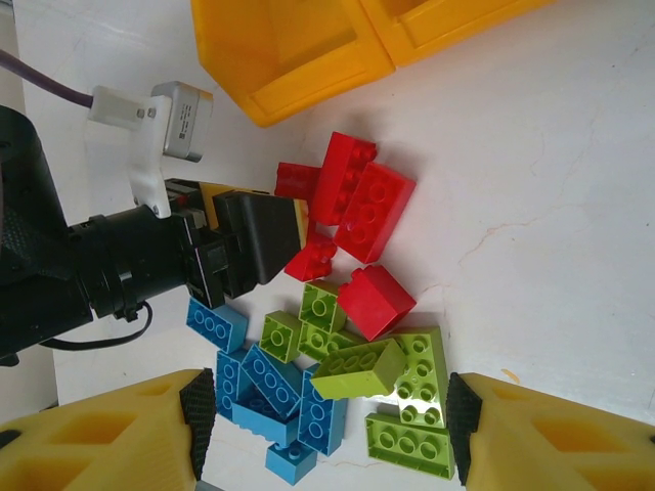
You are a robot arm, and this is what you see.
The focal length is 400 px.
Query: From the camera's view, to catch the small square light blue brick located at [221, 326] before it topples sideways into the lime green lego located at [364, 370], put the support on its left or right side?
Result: right
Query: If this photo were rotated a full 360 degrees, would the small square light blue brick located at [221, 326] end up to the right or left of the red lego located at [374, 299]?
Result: left
